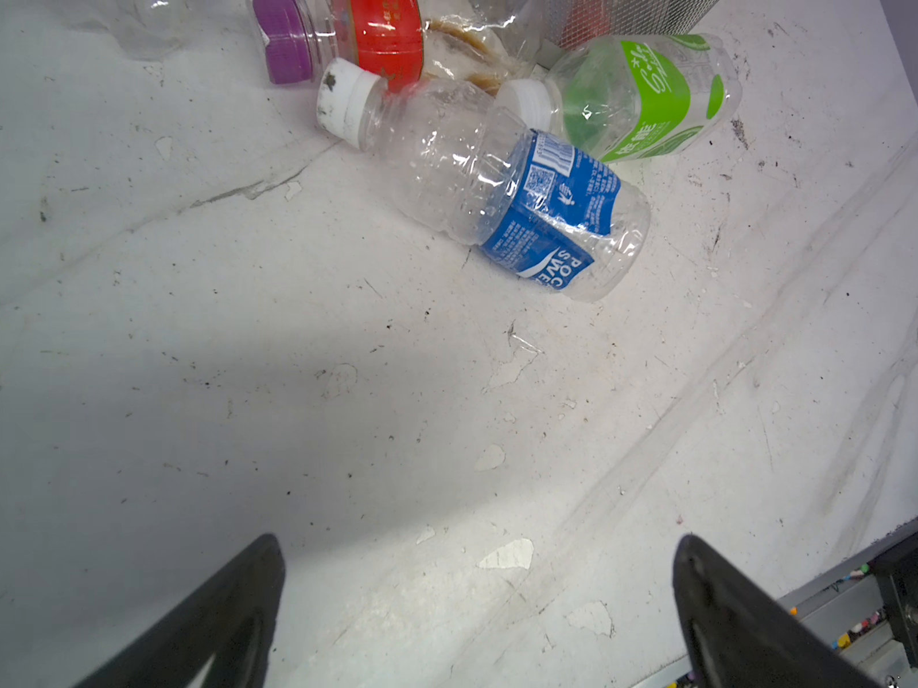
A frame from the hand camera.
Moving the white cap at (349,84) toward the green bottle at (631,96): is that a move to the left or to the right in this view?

right

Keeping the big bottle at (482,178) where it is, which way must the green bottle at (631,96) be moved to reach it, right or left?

left

